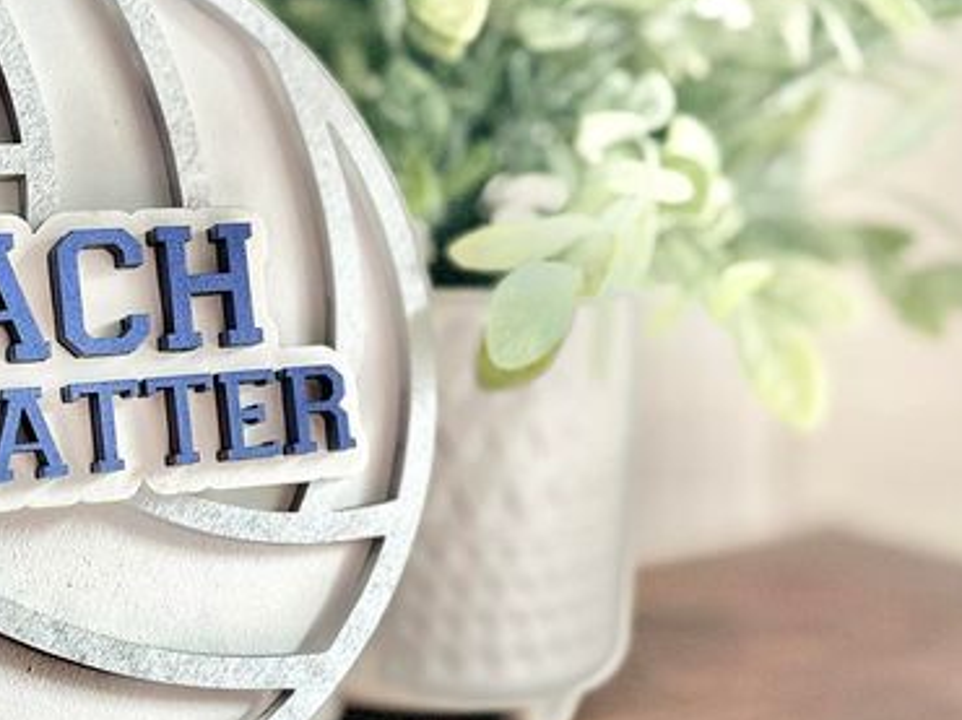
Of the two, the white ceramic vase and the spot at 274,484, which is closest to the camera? the spot at 274,484
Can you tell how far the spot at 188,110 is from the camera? 0.435 m
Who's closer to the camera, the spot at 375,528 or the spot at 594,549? the spot at 375,528
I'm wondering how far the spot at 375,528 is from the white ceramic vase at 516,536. 0.085 m
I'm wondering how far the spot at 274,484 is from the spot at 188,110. 0.062 m
